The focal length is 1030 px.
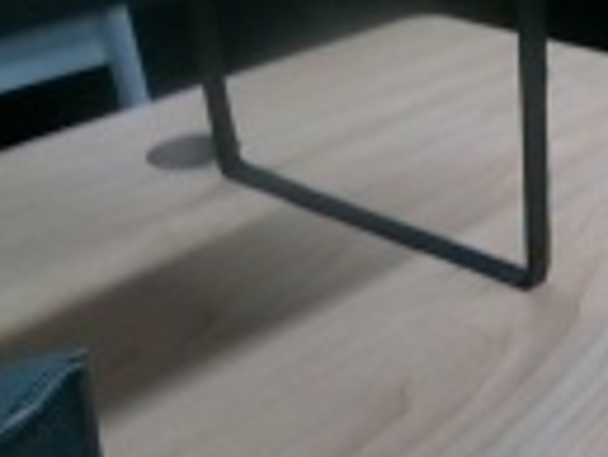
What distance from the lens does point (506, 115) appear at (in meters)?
0.455

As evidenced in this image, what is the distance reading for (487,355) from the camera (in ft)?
0.939

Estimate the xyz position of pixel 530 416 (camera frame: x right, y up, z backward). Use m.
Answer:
(0.059, -0.049, -0.258)

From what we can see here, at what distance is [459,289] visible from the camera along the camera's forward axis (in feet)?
1.056

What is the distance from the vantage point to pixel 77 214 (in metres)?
0.425

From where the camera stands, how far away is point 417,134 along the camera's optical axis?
0.446 m

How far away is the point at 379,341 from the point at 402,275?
0.039 meters

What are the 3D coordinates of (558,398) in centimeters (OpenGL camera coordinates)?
(6.7, -4.5, -26.2)

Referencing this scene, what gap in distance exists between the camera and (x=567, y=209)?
0.357 meters

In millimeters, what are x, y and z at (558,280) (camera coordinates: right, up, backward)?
(80, -16, -316)

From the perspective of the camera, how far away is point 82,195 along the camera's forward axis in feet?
1.454

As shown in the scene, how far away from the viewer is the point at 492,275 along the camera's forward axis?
0.326m

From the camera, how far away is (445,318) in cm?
30.7
